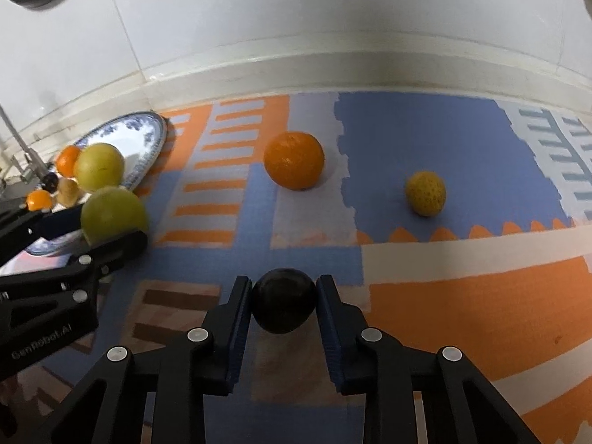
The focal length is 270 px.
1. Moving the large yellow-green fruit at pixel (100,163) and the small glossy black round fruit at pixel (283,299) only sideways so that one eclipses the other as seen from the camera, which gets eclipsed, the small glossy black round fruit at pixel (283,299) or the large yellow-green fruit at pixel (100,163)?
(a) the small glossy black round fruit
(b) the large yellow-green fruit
(b)
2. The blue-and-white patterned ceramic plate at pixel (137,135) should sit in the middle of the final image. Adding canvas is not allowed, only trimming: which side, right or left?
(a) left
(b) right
(b)
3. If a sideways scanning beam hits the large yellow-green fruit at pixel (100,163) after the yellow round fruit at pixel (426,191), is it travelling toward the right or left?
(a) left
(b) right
(a)
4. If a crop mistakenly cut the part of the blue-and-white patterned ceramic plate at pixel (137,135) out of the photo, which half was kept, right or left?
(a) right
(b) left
(a)
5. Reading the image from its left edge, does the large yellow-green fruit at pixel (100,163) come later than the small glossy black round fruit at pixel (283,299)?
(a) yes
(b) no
(b)
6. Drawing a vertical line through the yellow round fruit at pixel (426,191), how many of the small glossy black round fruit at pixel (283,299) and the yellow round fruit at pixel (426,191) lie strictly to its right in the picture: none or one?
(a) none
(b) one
(a)
